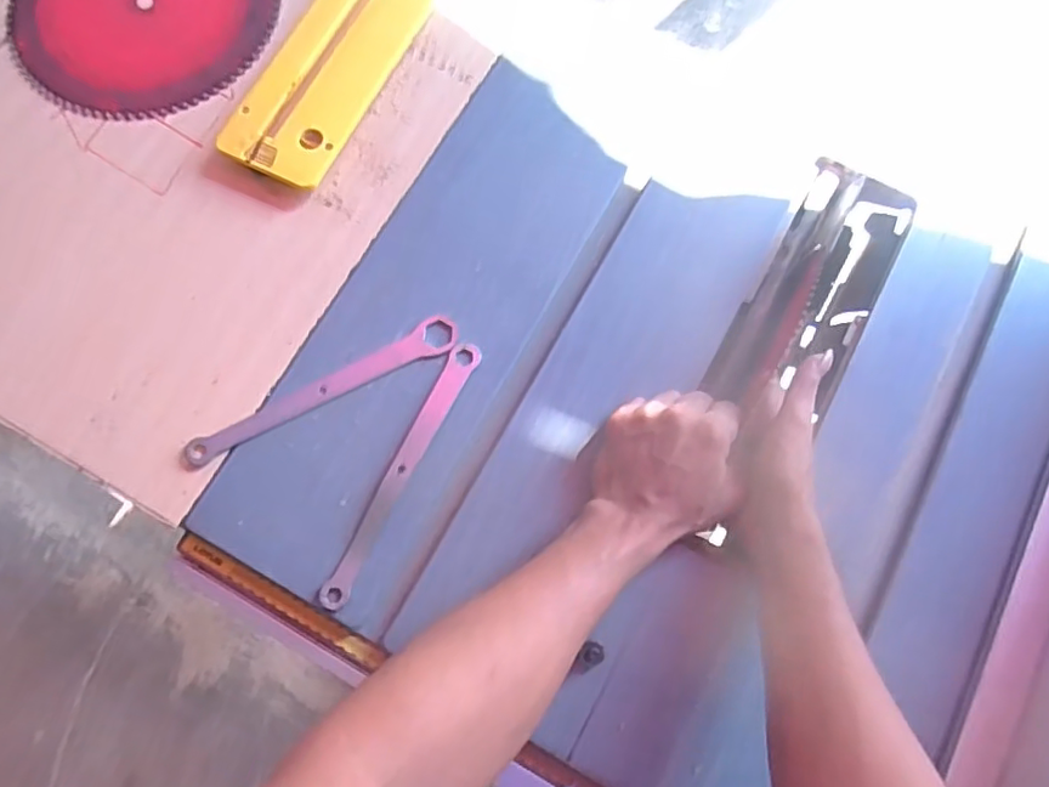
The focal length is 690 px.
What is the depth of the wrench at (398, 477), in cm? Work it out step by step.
Opposite edges: (472, 344), (325, 608)
True size across the view ≈ 22.5 cm
Size in pixels = sqrt((472 - 325)^2 + (608 - 344)^2) = 302 px
Depth = focal length * true size / size in pixels = 690 * 22.5 / 302 = 51.4 cm
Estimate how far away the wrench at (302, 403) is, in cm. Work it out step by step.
Opposite edges: (183, 461), (455, 326)
True size across the view ≈ 23.7 cm
Size in pixels = sqrt((455 - 183)^2 + (461 - 326)^2) = 304 px
Depth = focal length * true size / size in pixels = 690 * 23.7 / 304 = 53.8 cm
